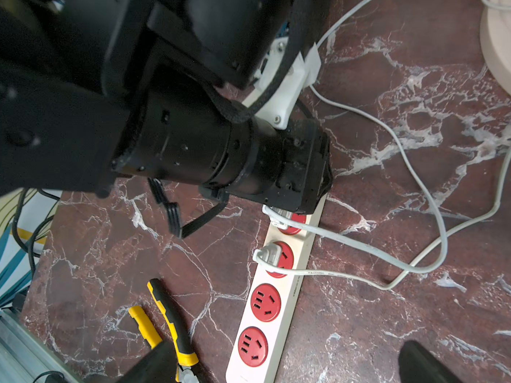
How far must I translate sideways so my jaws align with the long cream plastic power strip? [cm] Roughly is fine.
4 cm left
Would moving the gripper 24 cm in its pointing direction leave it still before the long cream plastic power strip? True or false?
false
